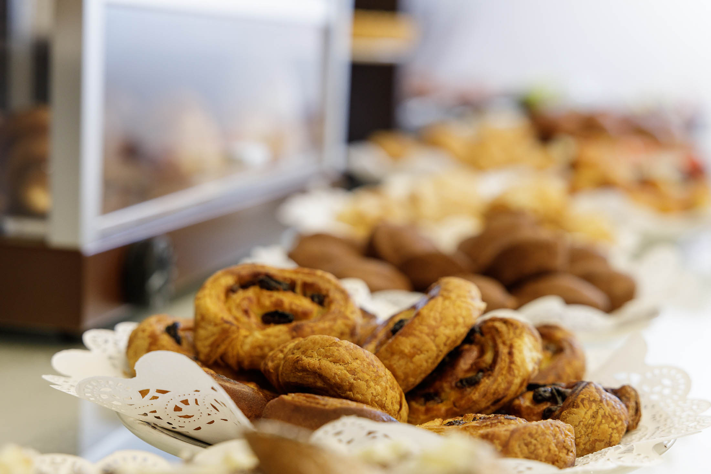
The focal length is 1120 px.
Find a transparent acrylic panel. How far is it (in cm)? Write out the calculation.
Position in the image: (207, 99)
Edge pixels: (104, 122), (322, 73)
Span in pixels = sqrt((322 - 104)^2 + (122 - 73)^2) = 223 px
Real span: about 18.2 cm
Depth = focal length * real span / span in pixels = 1120 * 18.2 / 223 = 91.4 cm
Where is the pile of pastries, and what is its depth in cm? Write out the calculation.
Position in the image: (393, 361)
Edge pixels: (148, 319), (638, 411)
Span in pixels = sqrt((638 - 148)^2 + (411 - 319)^2) = 499 px
Real span: about 23.7 cm
Depth = focal length * real span / span in pixels = 1120 * 23.7 / 499 = 53.2 cm
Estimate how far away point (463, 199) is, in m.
1.07
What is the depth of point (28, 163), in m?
0.71
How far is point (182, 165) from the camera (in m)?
0.88
